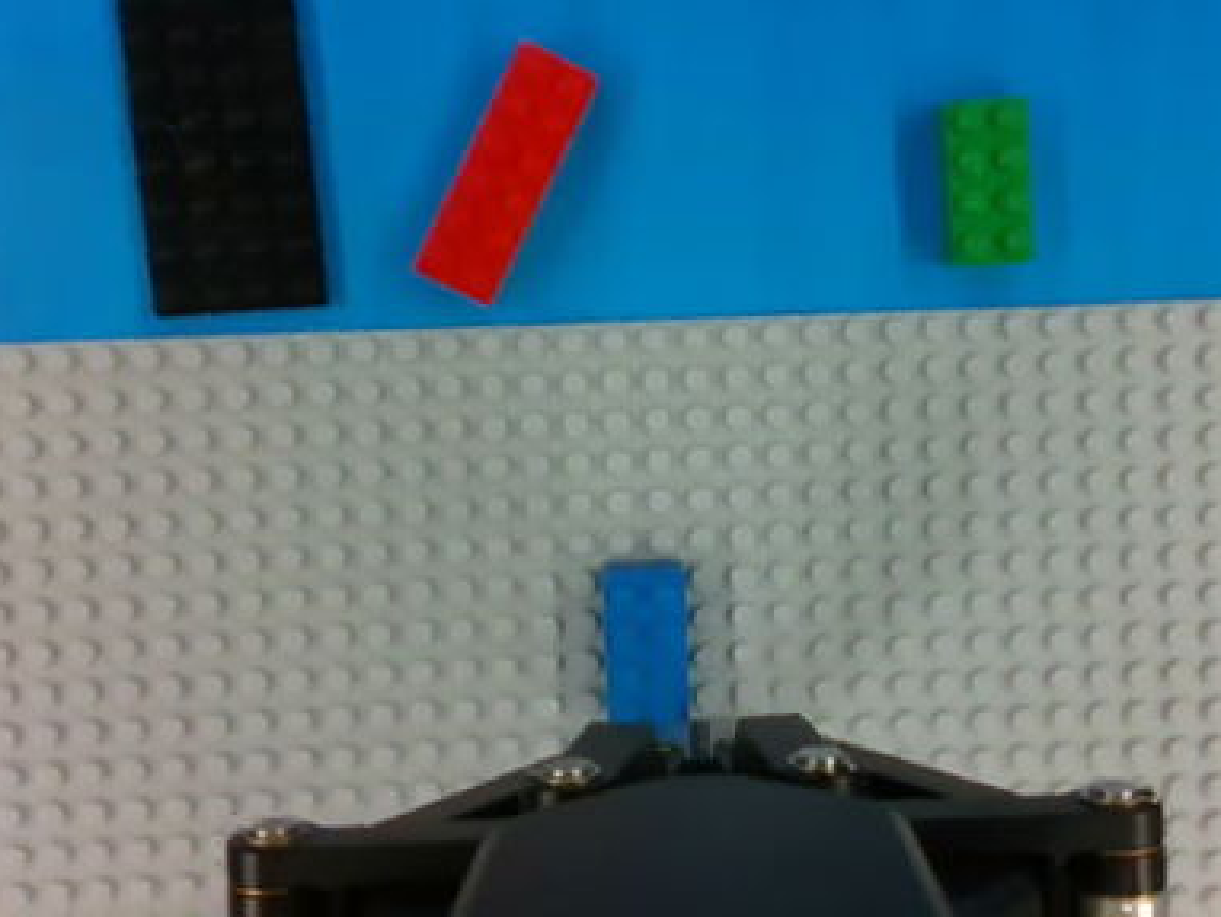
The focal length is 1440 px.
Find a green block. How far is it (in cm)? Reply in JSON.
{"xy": [986, 183], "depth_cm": 27.7}
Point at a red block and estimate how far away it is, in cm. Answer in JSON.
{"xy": [509, 170], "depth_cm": 26.8}
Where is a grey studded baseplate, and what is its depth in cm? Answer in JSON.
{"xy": [155, 535], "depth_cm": 27.5}
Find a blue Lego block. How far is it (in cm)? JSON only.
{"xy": [647, 643], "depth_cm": 27.9}
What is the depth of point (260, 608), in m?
0.278
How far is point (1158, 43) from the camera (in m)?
0.286
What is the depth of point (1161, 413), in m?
0.290
